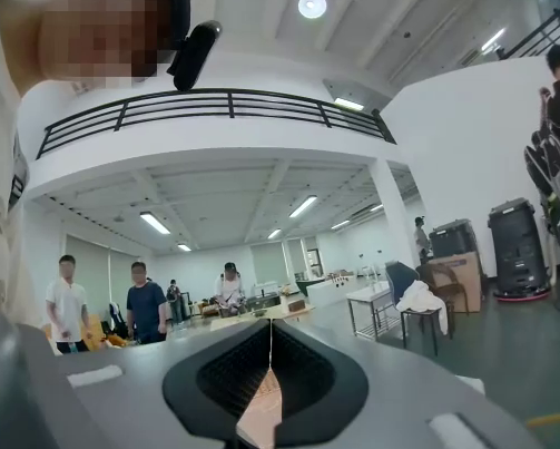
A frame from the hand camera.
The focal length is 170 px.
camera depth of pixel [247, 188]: 3.19 m
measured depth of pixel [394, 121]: 2.86 m
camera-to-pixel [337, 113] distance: 2.81 m
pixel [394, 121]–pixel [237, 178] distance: 3.32 m
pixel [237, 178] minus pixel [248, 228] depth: -2.70 m
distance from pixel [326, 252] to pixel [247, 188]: 3.78 m
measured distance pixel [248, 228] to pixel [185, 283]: 3.03 m
